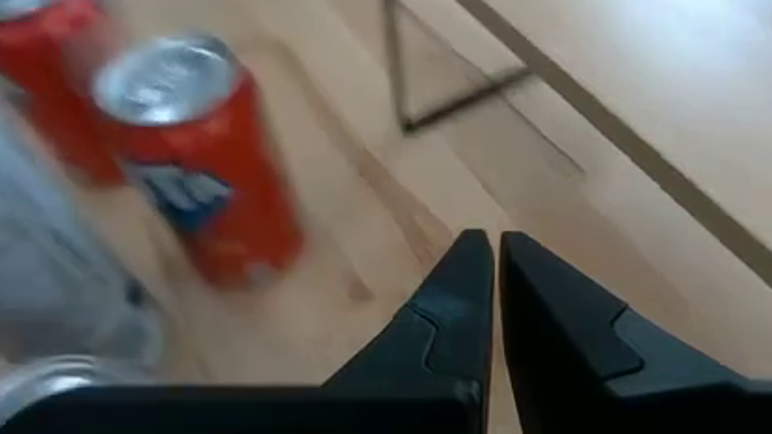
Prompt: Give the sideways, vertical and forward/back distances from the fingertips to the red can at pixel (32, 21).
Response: left 0.206 m, up 0.017 m and forward 0.190 m

